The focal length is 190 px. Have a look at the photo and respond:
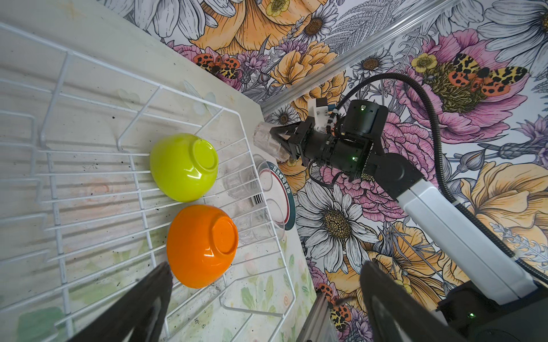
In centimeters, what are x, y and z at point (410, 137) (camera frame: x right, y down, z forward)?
(46.1, -8.3, 61.6)

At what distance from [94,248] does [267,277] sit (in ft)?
1.161

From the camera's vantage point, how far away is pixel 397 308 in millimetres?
73

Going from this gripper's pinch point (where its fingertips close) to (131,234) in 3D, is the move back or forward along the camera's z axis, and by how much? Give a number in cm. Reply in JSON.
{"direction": "forward", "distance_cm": 14.6}

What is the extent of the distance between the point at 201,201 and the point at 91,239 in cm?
16.9

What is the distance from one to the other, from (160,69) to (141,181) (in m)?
0.240

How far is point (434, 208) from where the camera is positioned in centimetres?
29.2

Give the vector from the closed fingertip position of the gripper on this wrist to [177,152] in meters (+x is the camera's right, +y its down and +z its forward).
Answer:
(-0.128, -0.067, 0.186)

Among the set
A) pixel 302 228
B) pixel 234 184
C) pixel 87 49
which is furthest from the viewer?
pixel 302 228

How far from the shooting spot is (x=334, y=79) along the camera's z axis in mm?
740

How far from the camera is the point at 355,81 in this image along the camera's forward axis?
2.312ft

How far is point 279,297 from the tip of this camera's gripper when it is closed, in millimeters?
463

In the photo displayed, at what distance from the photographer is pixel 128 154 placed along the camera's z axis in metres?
0.263

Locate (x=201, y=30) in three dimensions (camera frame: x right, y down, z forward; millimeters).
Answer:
(-156, -301, 461)

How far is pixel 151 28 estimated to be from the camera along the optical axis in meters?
0.423

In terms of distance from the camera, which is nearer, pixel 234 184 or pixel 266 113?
pixel 234 184

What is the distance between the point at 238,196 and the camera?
18.63 inches

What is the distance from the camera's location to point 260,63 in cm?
61.7

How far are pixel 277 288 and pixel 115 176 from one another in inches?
16.69

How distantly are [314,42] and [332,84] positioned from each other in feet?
0.599

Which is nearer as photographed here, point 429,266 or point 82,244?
point 82,244

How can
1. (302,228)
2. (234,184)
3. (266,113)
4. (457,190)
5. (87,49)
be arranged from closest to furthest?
(87,49), (234,184), (457,190), (302,228), (266,113)

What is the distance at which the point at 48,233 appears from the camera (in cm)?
19.6

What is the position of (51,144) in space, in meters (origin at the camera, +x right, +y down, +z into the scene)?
(-0.247, -0.021, 0.220)

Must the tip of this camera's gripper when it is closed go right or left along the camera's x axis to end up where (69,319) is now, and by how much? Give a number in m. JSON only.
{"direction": "left", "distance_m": 0.192}

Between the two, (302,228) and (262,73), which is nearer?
(262,73)

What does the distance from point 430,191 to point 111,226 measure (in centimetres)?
45.0
